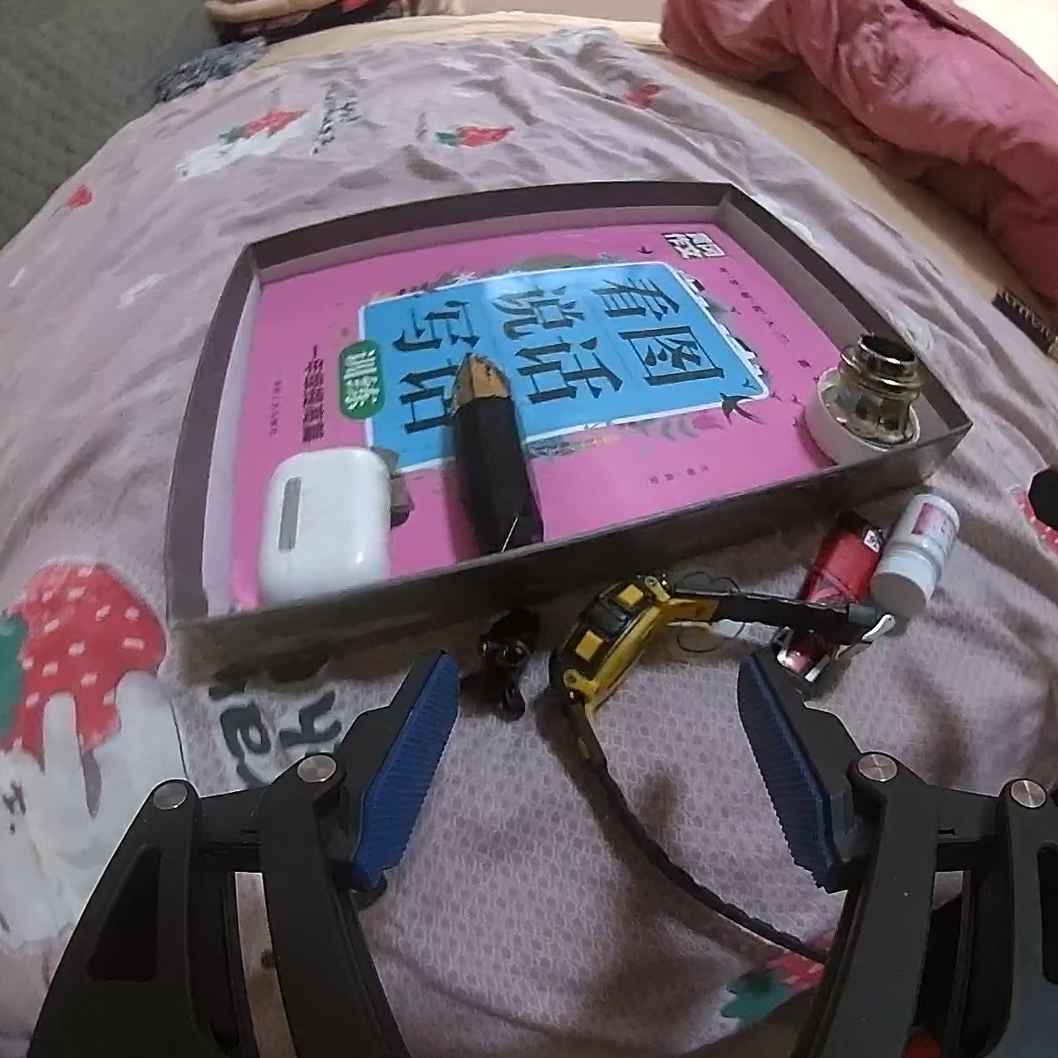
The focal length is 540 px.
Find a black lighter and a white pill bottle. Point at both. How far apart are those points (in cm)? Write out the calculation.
Black lighter: pixel (494, 457), depth: about 16.7 cm
White pill bottle: pixel (916, 545), depth: about 18.3 cm
Gap in the image plane: about 15.6 cm
Depth gap = 18.3 - 16.7 = 1.6 cm
Total distance = sqrt(gap in the image plane^2 + depth gap^2) = sqrt(15.6^2 + 1.6^2) = 15.7 cm
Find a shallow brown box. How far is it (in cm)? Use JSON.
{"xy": [200, 409], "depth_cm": 16.4}
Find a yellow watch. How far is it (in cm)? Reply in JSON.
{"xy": [622, 629], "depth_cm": 14.5}
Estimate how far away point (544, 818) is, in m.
0.14
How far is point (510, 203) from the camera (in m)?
0.27
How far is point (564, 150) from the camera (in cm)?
38.3
